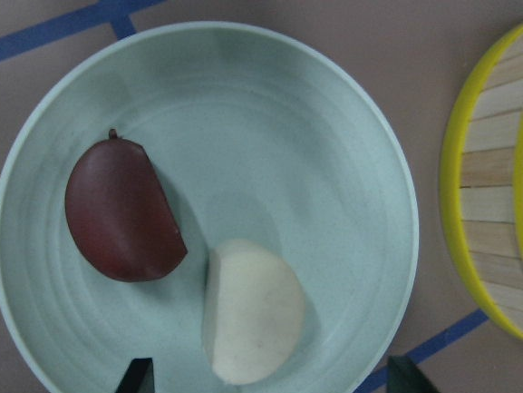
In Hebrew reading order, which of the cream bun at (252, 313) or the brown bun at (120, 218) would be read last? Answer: The brown bun.
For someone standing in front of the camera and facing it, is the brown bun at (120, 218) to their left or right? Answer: Right.
